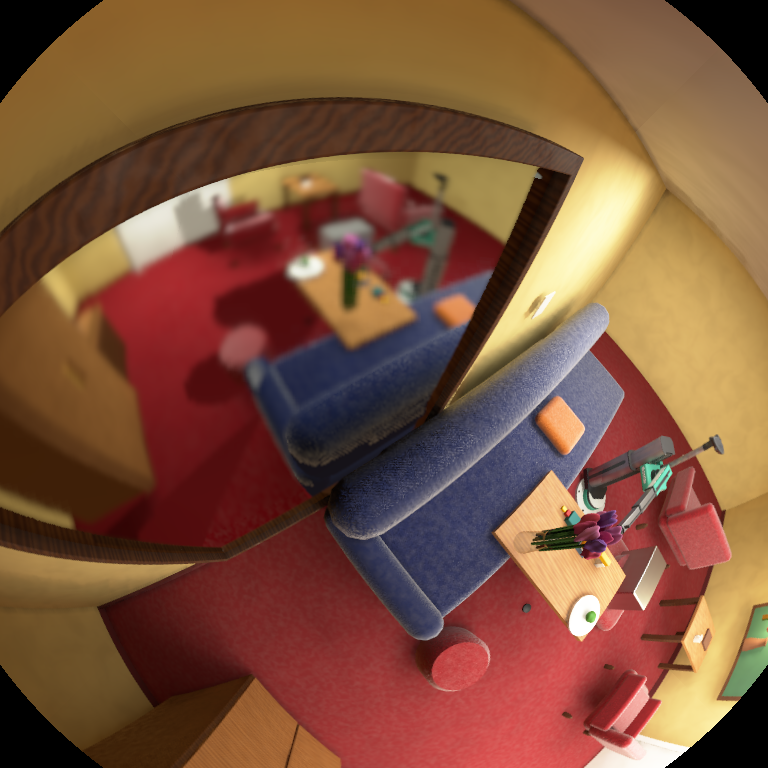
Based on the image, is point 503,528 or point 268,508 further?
point 503,528

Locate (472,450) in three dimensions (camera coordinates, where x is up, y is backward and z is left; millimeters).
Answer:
(-324, -1327, -431)

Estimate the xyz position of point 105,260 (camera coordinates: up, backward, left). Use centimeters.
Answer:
(12.2, -16.8, 27.5)

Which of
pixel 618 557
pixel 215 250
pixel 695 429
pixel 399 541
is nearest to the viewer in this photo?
pixel 215 250

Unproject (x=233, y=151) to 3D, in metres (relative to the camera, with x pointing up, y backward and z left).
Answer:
(0.188, -0.155, 0.122)

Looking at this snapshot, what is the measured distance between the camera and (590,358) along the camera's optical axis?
2560mm

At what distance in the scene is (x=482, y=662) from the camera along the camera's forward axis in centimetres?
129.7

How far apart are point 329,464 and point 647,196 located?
3.625 m

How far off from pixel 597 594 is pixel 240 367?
253.8 centimetres

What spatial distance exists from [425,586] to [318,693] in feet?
4.887

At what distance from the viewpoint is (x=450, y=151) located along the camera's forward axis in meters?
0.270

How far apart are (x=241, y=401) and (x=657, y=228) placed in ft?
16.827

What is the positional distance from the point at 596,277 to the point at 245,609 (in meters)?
4.833

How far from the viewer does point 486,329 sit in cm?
94.3

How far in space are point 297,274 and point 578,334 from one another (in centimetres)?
224.2

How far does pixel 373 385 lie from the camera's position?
2.659 feet

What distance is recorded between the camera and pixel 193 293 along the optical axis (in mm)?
276

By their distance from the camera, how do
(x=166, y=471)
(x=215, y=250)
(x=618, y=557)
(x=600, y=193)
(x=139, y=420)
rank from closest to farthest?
1. (x=215, y=250)
2. (x=139, y=420)
3. (x=166, y=471)
4. (x=600, y=193)
5. (x=618, y=557)

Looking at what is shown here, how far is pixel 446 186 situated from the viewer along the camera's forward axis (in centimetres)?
37.4

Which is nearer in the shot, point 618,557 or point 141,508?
point 141,508

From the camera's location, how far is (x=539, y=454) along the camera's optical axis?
1917mm

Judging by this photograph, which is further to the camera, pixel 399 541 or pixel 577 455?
pixel 577 455

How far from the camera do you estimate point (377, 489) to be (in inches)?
45.19
